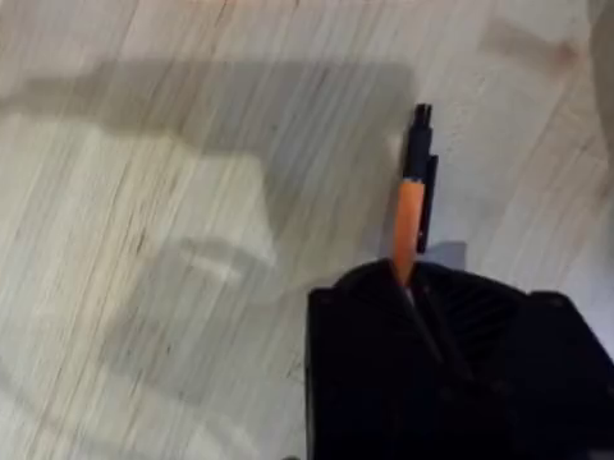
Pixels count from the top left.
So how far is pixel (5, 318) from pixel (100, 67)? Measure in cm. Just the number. 11.5
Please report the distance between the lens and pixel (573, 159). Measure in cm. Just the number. 22.0
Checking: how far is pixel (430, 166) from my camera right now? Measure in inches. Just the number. 8.1
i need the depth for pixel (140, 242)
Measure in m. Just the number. 0.200
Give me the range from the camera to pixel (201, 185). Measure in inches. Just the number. 7.9
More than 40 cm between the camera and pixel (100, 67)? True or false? false
